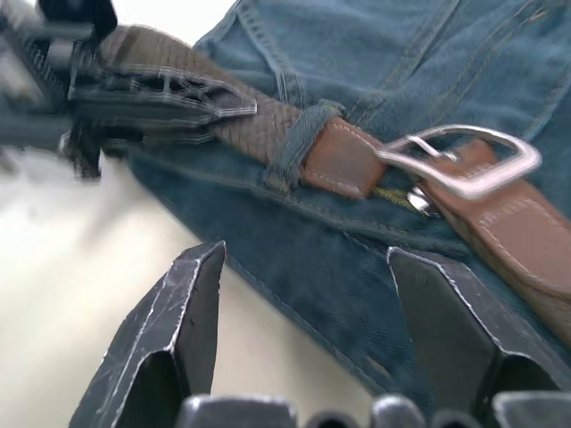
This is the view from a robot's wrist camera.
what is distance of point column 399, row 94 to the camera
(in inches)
6.5 in.
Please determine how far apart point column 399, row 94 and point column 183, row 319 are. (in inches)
5.7 in.
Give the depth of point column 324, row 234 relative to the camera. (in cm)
13.0 cm.
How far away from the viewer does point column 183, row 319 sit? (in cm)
6.5 cm.
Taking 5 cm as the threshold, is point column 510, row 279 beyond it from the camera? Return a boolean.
True
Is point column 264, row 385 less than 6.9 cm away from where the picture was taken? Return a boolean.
False
